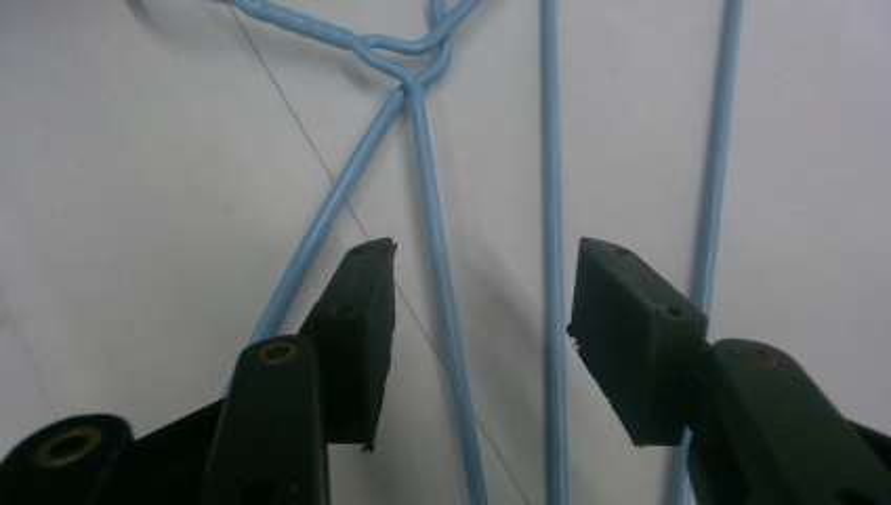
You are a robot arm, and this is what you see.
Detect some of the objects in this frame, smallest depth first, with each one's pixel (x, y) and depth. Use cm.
blue cable: [555, 348], 12.9 cm
blue cable: [286, 19], 13.8 cm
blue cable: [707, 251], 14.0 cm

